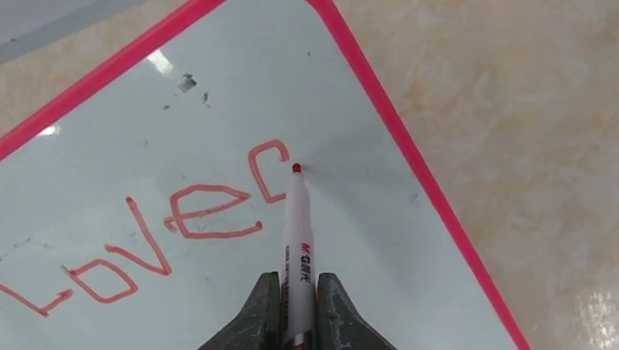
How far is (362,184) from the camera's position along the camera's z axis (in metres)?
0.190

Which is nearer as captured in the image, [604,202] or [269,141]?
[269,141]

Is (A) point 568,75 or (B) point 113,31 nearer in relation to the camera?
(A) point 568,75

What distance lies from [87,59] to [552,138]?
0.408 meters

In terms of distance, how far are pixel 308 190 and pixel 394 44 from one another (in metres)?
0.233

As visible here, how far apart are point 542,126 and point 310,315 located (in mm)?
291

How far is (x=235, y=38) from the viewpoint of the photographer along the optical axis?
15.9 centimetres

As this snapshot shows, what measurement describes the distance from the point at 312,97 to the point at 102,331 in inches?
5.64

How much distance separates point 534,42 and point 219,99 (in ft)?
0.883

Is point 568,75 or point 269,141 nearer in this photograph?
point 269,141

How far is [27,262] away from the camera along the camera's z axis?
0.202m

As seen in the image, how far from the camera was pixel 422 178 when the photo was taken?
0.190 metres

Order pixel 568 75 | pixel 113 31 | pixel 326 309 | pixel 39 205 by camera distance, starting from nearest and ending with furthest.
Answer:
pixel 326 309
pixel 39 205
pixel 568 75
pixel 113 31

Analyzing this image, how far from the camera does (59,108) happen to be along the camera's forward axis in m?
0.169

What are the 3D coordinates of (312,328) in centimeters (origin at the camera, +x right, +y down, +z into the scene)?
(0.1, 3.1, 10.1)

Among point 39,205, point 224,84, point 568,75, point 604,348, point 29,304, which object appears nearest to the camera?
point 224,84

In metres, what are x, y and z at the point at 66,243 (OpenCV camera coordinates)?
(-0.094, 0.027, 0.198)

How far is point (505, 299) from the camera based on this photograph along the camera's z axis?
1.080 ft

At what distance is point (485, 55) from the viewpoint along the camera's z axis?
0.364 m

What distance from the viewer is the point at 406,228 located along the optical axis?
20.2 centimetres

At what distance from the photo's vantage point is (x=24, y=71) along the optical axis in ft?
1.696

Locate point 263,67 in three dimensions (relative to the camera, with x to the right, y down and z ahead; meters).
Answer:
(-0.014, -0.033, 0.164)

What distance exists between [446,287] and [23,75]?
0.476 m
